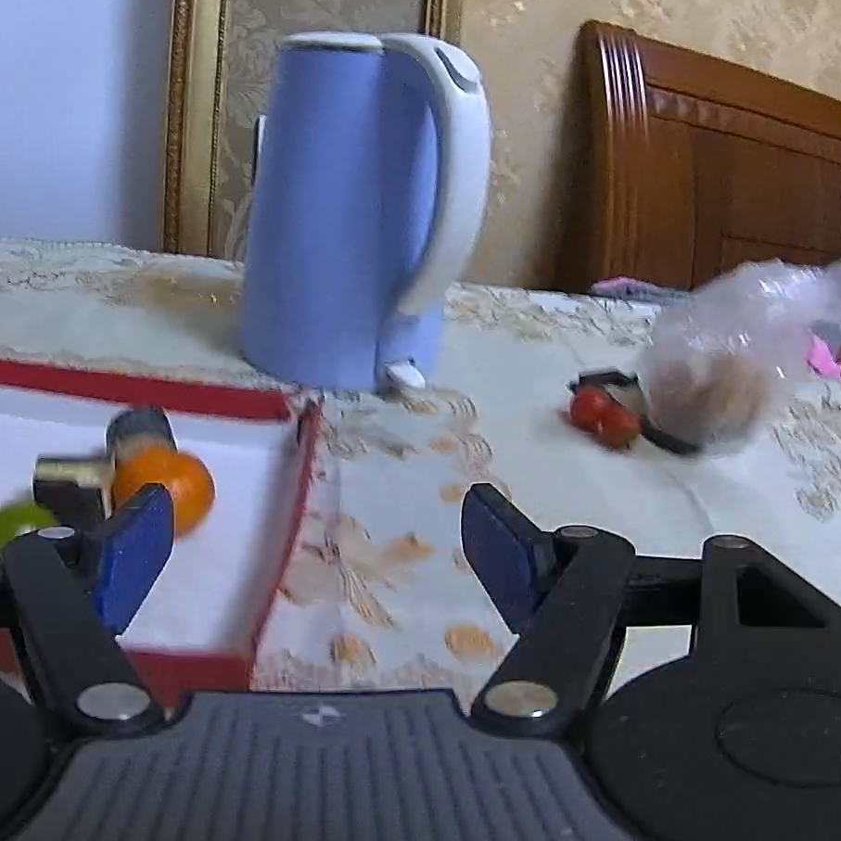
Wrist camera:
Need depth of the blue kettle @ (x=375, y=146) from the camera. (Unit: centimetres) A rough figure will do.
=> 41
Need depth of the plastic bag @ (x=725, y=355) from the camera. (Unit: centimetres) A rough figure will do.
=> 35
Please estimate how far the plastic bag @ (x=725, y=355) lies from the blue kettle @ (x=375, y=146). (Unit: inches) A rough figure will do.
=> 10
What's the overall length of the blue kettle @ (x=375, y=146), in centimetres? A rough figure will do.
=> 23
